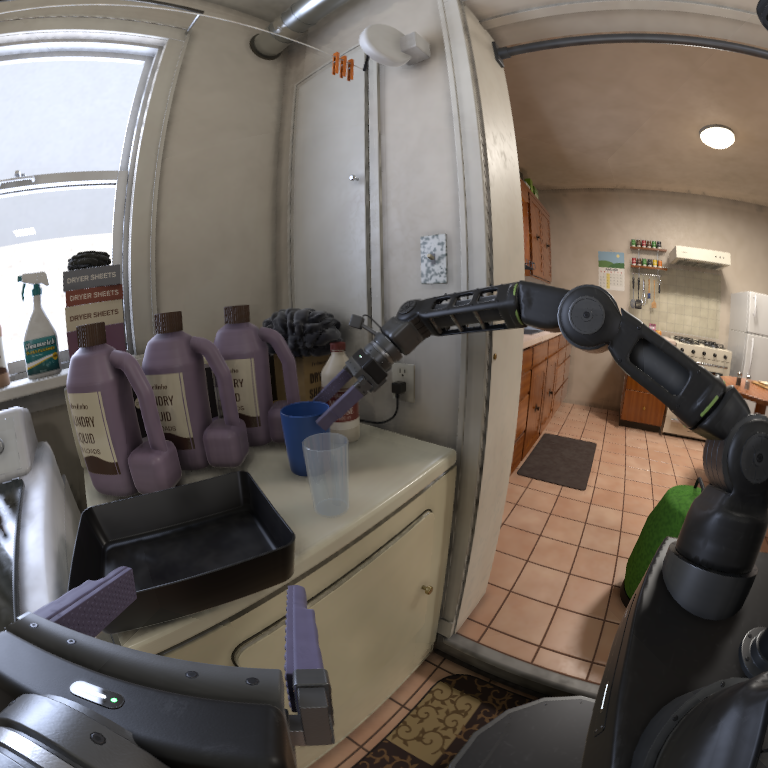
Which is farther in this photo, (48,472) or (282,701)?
(48,472)

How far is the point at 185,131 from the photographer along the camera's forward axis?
0.71m

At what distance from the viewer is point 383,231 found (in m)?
0.79

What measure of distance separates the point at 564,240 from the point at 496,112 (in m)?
3.15

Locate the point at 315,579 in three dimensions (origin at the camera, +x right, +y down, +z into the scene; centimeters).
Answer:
(-10.4, 29.6, 43.4)

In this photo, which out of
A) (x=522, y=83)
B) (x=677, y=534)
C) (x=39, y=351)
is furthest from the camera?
(x=522, y=83)

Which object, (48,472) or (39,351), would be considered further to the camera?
(39,351)

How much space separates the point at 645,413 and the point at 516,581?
2.34 m

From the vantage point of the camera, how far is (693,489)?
77.1 centimetres

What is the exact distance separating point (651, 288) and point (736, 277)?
108.0 cm

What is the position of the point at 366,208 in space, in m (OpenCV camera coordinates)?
(-0.046, -0.464, 0.790)

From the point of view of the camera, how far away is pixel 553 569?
1172mm

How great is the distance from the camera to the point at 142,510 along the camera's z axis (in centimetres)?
40.0

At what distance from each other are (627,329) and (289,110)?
131.3 centimetres

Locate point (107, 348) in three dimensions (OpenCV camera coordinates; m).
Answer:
(-0.520, -0.067, 0.468)

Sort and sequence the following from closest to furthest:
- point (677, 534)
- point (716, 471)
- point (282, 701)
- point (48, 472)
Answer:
point (282, 701) → point (716, 471) → point (48, 472) → point (677, 534)

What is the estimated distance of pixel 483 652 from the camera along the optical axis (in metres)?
0.83

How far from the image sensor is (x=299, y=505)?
20.96 inches

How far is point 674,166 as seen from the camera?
5.321ft

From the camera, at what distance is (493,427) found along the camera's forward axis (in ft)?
2.48

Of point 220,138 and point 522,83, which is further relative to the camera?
point 522,83

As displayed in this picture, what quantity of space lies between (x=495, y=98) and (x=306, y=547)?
1071 millimetres

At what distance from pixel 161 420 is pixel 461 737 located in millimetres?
1267
